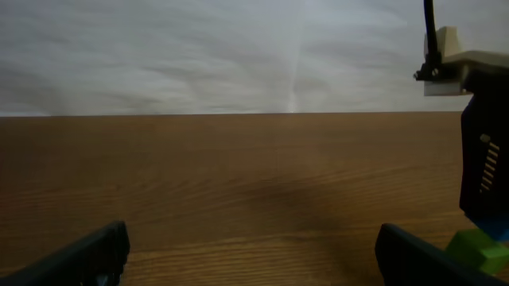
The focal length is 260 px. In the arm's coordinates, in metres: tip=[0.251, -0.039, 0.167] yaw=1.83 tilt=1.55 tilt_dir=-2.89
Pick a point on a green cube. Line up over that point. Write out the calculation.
Green cube: pixel (472, 249)
Spot straight below the gripper: below the image
Gap right in the image ≈ 0.185 m
Gap up in the image ≈ 0.088 m
Image right, in the arm's axes = (cos(yaw), sin(yaw)) = (cos(1.83), sin(1.83)) = (-0.256, 0.967)
Image up, in the arm's axes = (-sin(yaw), cos(yaw)) = (-0.967, -0.256)
Move = gap right · image right + gap up · image up = 0.185 · (-0.256, 0.967) + 0.088 · (-0.967, -0.256) = (-0.132, 0.156) m
New position = tip + move = (0.251, -0.039) + (-0.132, 0.156) = (0.119, 0.117) m
Distance to move = √((-0.132)² + 0.156²) = 0.204 m
Lined up before moving (within 0.02 m)? 0.204 ≥ 0.02, so no
